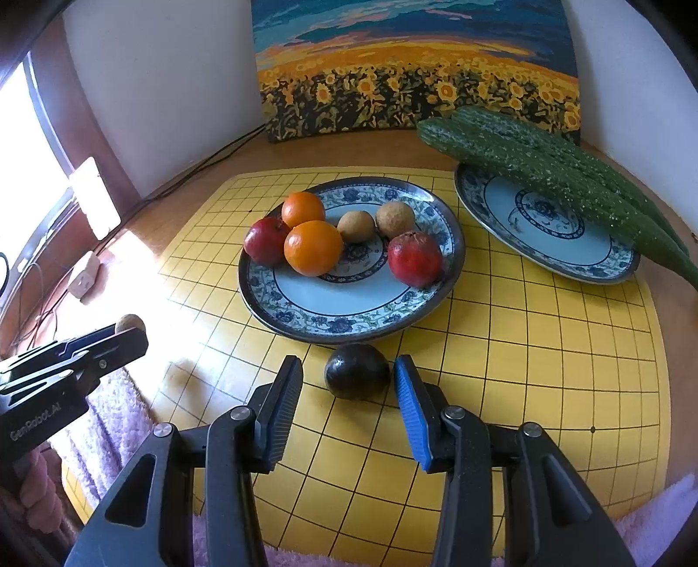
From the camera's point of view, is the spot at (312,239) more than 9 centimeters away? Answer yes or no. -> yes
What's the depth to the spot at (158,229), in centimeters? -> Depth: 28.0 centimeters.
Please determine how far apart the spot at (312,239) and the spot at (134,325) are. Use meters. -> My estimate is 0.126 meters.
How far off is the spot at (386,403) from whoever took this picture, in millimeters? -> Looks like 119 millimeters.
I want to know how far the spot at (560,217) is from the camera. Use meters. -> 0.162 meters, roughly.
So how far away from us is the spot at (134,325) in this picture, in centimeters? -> The camera is 12.7 centimeters from the spot at (134,325).
